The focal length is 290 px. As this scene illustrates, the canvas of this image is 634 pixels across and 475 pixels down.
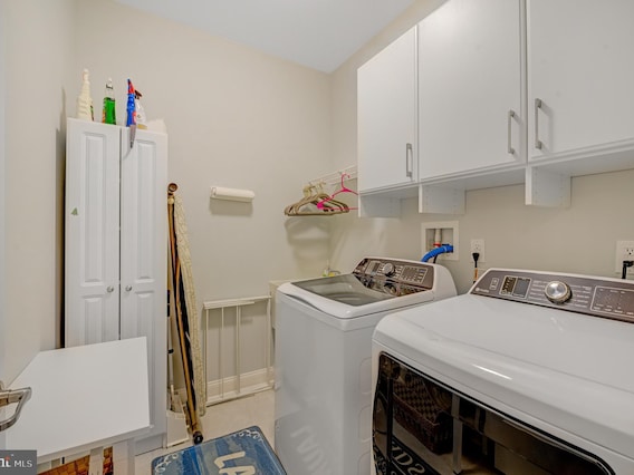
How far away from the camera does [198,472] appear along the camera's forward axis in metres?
1.51

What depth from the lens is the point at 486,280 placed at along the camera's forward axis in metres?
1.32

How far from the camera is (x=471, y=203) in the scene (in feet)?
5.32

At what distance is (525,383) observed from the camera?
62cm

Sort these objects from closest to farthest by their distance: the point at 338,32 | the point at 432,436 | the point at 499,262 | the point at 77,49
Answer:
the point at 432,436, the point at 499,262, the point at 77,49, the point at 338,32

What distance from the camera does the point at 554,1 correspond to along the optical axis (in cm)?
96

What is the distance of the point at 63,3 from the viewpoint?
5.31 ft

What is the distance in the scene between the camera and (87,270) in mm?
1565

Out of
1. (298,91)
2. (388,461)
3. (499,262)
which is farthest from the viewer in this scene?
(298,91)

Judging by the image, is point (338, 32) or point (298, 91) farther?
point (298, 91)

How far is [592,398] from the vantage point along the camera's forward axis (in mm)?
545

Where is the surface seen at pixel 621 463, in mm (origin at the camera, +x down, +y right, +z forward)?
(379, 510, 489)

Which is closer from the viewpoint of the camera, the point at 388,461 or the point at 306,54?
the point at 388,461

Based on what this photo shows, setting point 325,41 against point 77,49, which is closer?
point 77,49

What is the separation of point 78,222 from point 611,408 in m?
2.09

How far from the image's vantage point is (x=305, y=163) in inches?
108

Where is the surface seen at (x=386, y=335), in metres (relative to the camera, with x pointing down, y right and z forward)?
(0.32, 0.23, 0.96)

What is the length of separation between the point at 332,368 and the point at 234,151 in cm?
189

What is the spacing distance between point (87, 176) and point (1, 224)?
1.02 m

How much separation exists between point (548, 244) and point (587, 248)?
0.13m

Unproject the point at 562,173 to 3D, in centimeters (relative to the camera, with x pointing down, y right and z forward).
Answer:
(-26, 99, 117)

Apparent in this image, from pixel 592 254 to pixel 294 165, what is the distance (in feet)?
6.99

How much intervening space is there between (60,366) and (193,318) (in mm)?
786
